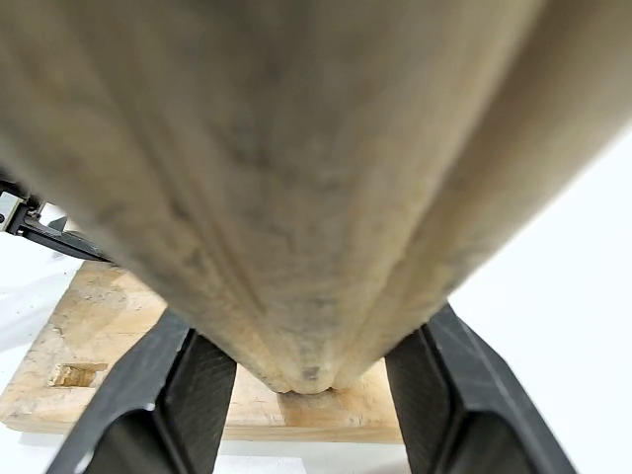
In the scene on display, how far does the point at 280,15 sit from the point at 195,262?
1.27 inches

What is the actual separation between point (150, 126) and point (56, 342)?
17.7 centimetres

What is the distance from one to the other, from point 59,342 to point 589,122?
20.8 cm

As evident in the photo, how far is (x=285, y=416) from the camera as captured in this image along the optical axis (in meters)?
0.100

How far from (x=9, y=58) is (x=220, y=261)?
3.0 centimetres

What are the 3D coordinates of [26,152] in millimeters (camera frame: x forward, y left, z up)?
(31, 30, 11)

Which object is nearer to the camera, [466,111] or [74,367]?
[466,111]

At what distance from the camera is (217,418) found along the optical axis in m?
0.072

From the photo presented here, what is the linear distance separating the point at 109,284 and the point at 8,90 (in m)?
0.181

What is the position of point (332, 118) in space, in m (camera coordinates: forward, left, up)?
(0.029, -0.002, 0.013)

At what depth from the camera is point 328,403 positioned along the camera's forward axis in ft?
0.332

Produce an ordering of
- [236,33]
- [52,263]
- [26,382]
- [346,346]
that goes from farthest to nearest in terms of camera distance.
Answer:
1. [52,263]
2. [26,382]
3. [346,346]
4. [236,33]

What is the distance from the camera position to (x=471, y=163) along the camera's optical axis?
0.035 m

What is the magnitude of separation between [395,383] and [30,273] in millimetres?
337

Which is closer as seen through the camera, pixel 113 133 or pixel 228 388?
pixel 113 133

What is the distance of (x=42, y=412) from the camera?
12.7 centimetres

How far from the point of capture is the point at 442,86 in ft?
0.094

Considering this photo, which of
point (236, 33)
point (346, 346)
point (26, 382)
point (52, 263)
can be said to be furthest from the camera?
point (52, 263)

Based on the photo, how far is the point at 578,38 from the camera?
27 mm

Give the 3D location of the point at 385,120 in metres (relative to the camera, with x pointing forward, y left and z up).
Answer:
(0.030, -0.007, 0.013)

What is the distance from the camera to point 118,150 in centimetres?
3.2

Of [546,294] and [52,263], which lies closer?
[546,294]

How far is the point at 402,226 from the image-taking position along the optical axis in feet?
0.134
